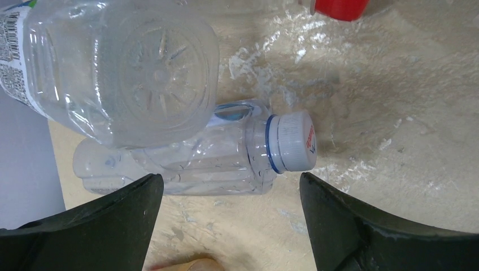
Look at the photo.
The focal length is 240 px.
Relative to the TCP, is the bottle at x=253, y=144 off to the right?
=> yes
